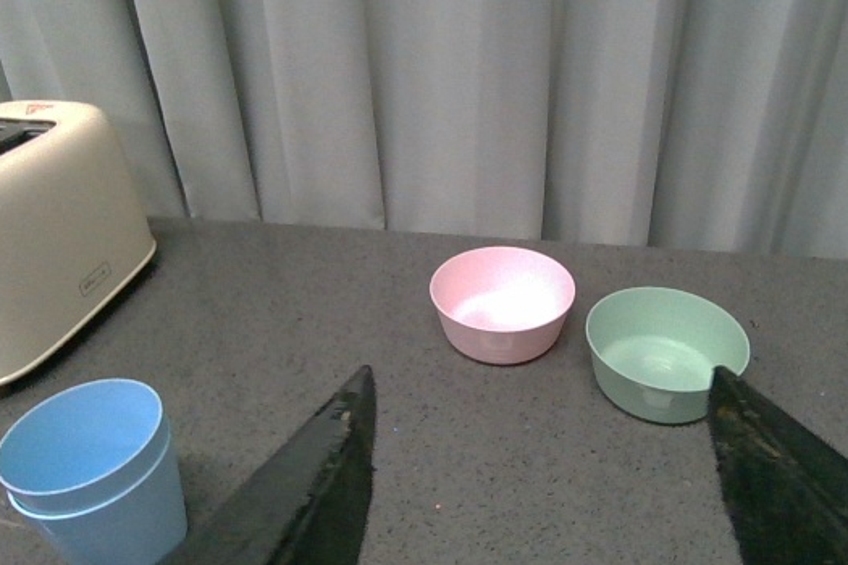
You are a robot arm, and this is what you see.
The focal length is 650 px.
Work out how the tool tip must move in its own frame to touch the cup at x=86, y=465. No need to be exact. -> 232 mm to the left, then 225 mm down, then 174 mm forward
